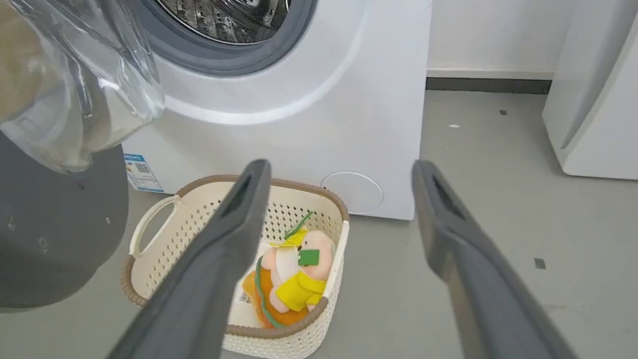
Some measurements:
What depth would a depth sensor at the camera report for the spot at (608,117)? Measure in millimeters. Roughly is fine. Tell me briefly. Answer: 585 mm from the camera.
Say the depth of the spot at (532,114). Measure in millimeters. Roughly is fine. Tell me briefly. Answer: The depth is 882 mm.
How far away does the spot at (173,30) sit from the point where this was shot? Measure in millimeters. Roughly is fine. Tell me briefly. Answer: It's roughly 563 mm from the lens.
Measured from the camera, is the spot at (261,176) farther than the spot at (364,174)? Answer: no
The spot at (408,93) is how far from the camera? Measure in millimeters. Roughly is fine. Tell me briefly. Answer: Its depth is about 467 mm.
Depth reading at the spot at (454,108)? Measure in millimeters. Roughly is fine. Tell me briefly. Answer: Estimated at 944 mm.
